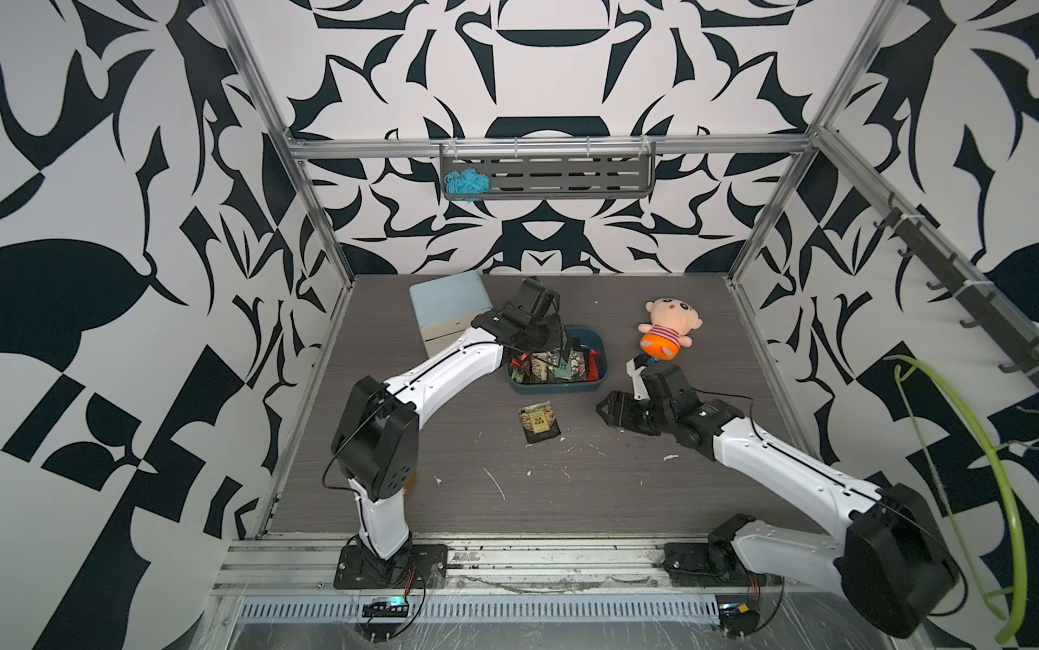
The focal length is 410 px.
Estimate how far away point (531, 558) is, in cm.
77.3
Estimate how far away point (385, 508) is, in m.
0.549
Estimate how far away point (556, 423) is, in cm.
93.4
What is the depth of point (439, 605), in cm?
71.9
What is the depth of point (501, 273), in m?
1.258
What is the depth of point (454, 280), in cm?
99.3
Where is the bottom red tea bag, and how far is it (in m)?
(592, 376), 0.996 m
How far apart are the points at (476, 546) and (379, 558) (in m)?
0.219
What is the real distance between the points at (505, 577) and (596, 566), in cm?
16.9
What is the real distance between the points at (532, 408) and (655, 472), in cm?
29.5
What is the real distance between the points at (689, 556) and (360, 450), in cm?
63.5
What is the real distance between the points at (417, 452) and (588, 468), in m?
0.476
